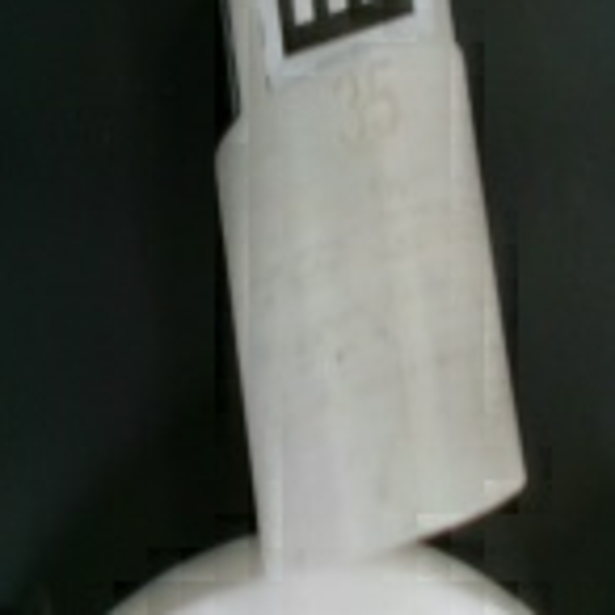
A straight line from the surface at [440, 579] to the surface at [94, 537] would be seven centimetres long.
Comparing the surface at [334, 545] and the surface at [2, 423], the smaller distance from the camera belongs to the surface at [334, 545].
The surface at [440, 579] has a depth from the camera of twelve centimetres.
